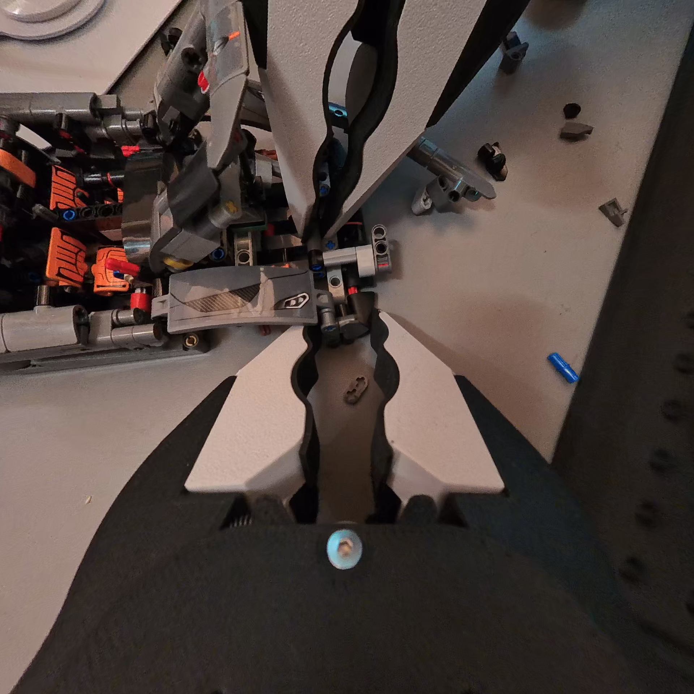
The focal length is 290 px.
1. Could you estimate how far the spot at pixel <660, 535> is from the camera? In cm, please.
11.2 centimeters
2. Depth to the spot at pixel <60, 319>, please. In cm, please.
10.9 centimeters
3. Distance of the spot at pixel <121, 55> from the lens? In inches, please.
7.6 inches
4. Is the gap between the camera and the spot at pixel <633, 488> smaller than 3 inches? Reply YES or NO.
NO
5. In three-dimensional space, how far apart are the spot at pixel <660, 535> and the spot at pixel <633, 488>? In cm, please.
1.7 centimeters
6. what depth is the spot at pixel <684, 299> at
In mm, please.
132 millimeters
